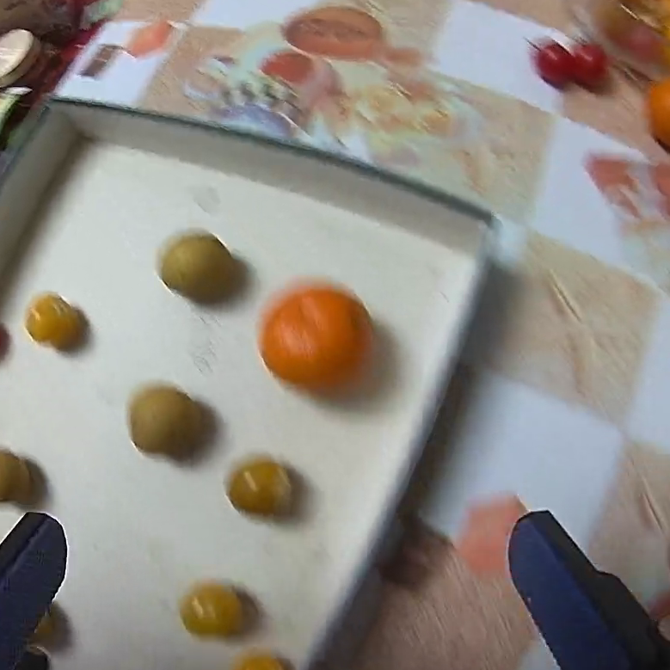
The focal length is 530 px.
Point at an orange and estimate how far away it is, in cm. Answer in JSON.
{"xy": [315, 338], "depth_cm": 16.8}
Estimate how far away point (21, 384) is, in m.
0.22
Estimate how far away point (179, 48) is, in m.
0.24
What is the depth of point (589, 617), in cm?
7.3
